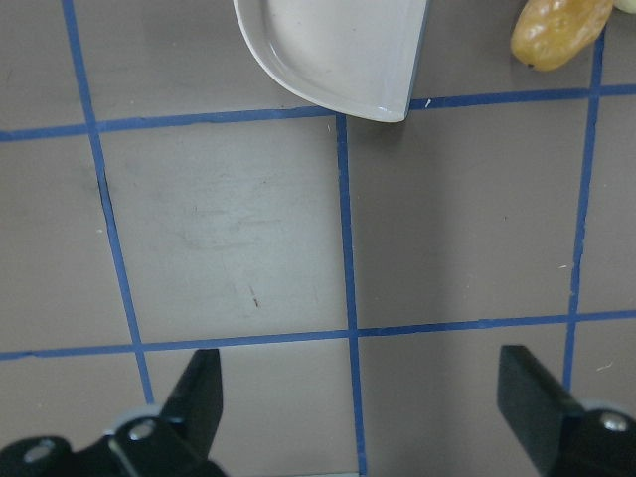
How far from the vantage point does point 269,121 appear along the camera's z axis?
441 mm

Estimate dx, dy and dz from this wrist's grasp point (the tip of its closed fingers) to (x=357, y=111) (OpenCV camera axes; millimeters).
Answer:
(17, -149, 250)

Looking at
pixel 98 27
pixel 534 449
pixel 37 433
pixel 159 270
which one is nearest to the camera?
pixel 534 449

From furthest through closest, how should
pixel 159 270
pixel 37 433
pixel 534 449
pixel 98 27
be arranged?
pixel 37 433
pixel 159 270
pixel 98 27
pixel 534 449

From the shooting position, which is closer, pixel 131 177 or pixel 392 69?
pixel 392 69

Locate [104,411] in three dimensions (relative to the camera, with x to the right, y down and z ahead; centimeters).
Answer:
(-25.6, 20.3, 53.7)

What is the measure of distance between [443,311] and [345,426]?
181mm

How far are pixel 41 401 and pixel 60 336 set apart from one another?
9.3 centimetres

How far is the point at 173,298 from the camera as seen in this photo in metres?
0.495

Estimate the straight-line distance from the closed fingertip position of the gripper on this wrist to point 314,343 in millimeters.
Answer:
361

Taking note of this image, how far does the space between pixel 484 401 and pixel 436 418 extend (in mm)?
58

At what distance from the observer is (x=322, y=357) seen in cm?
51.6

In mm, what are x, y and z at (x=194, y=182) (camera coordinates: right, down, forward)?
(-129, -54, 458)

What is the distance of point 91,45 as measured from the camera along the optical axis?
0.421 meters

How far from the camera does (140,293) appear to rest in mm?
493

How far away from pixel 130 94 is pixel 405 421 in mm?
458

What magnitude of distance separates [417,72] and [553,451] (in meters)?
0.387

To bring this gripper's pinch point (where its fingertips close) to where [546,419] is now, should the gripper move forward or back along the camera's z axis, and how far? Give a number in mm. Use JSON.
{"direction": "back", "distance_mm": 47}

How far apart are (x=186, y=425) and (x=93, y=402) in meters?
0.507

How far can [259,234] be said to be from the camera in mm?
474

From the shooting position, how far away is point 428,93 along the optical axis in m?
0.434

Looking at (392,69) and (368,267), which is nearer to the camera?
(392,69)

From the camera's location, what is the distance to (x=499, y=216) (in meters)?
0.468

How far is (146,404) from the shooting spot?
535mm

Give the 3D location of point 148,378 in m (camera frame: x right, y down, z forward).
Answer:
(-0.200, 0.159, 0.523)

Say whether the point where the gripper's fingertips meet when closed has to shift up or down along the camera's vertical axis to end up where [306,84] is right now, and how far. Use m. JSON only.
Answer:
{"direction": "up", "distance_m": 0.176}

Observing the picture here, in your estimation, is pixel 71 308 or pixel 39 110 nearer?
pixel 39 110
